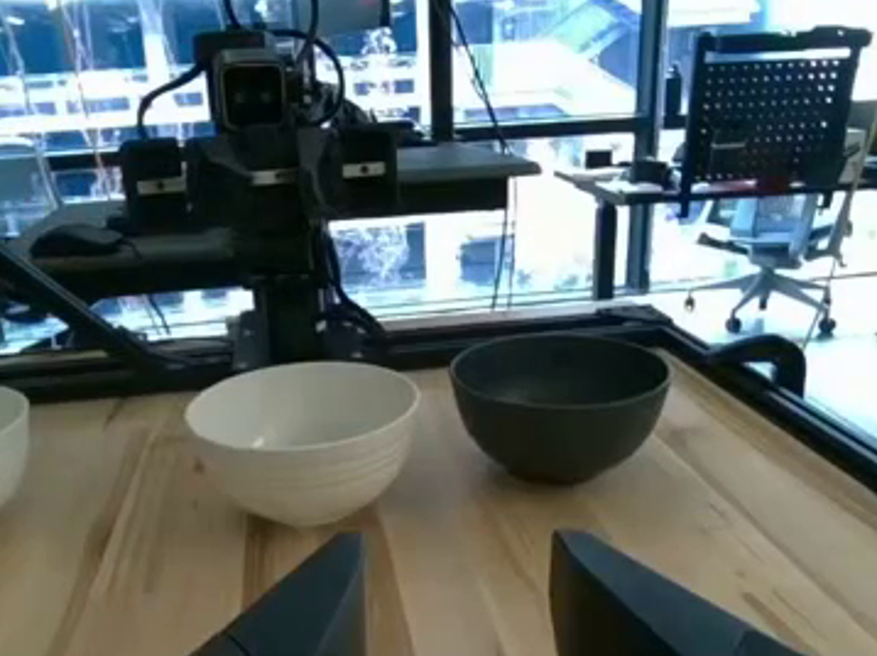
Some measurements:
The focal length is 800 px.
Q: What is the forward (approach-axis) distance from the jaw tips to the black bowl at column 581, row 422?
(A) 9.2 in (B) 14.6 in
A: (B)
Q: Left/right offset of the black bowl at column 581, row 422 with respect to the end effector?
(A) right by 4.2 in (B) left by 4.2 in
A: (A)
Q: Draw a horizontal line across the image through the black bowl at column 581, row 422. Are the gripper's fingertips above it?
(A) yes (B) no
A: (B)
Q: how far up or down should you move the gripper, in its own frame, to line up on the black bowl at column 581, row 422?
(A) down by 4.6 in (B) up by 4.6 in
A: (A)
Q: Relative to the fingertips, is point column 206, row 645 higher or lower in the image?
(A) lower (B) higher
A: (A)
